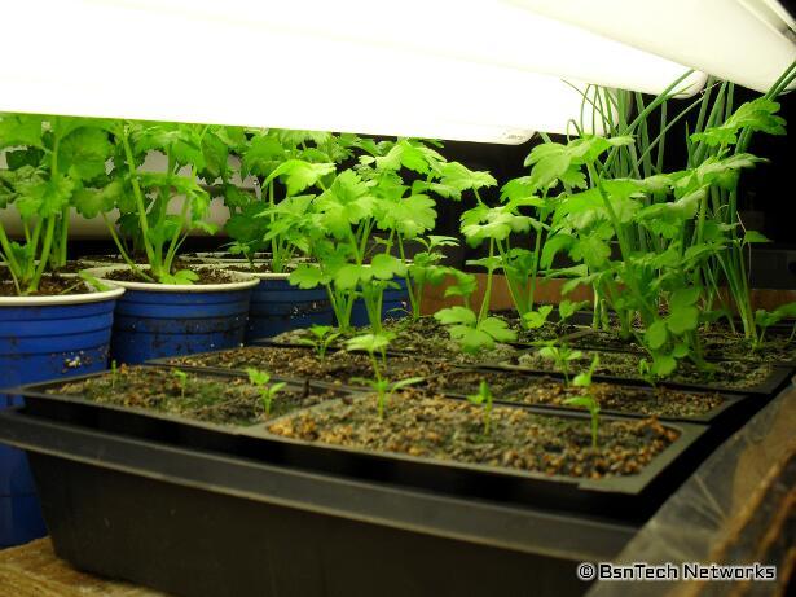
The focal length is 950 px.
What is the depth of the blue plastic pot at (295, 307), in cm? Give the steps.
Opposite edges: (248, 313), (333, 313)
True size ~ 5.7 cm
Size in the image = 333 - 248 = 85 px
Distance = focal length * true size / size in the image = 950 * 5.7 / 85 = 63.7 cm
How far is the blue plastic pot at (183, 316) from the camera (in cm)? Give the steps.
Opposite edges: (113, 323), (248, 309)
True size ~ 7.8 cm
Size in the image = sqrt((248 - 113)**2 + (323 - 309)**2) = 136 px
Distance = focal length * true size / size in the image = 950 * 7.8 / 136 = 54.5 cm
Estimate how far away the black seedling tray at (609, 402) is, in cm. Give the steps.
Opposite edges: (440, 386), (726, 408)
True size ~ 10.2 cm
Size in the image = sqrt((726 - 440)**2 + (408 - 386)**2) = 287 px
Distance = focal length * true size / size in the image = 950 * 10.2 / 287 = 33.8 cm
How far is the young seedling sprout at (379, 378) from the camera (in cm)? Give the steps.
Opposite edges: (347, 340), (388, 400)
True size ~ 2.6 cm
Size in the image = sqrt((388 - 347)**2 + (400 - 340)**2) = 73 px
Distance = focal length * true size / size in the image = 950 * 2.6 / 73 = 33.8 cm
